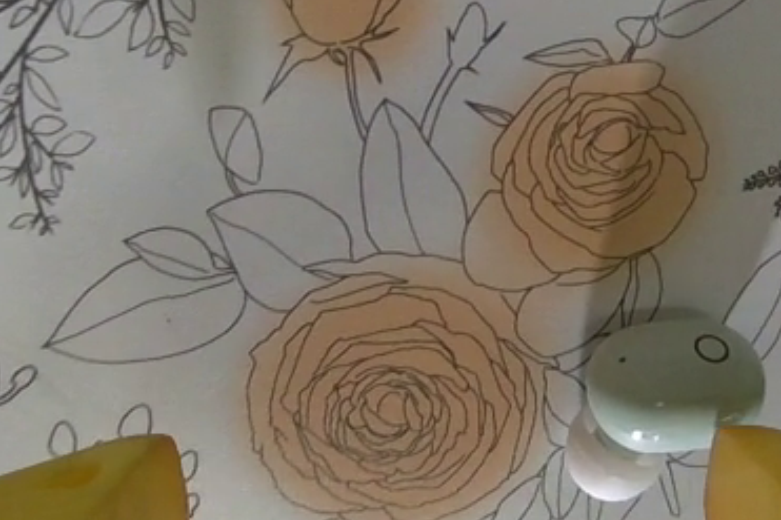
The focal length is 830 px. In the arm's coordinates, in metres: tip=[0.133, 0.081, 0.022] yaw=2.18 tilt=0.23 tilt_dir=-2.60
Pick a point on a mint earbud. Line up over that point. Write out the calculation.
Mint earbud: pixel (670, 382)
Going straight down, the gripper lands at: (446, 407)
Gap right in the image ≈ 0.027 m
Gap up in the image ≈ 0.008 m
Image right, in the arm's axes = (cos(yaw), sin(yaw)) = (cos(2.18), sin(2.18)) = (-0.572, 0.820)
Image up, in the arm's axes = (-sin(yaw), cos(yaw)) = (-0.820, -0.572)
Move = gap right * image right + gap up * image up = 0.027 * (-0.572, 0.820) + 0.008 * (-0.820, -0.572) = (-0.022, 0.018) m
Target = tip + move = (0.133, 0.081) + (-0.022, 0.018) = (0.111, 0.099) m
Length of the move = sqrt((-0.022)^2 + 0.018^2) = 0.028 m
Lined up before moving (within 0.02 m)? 0.028 >= 0.02, so no
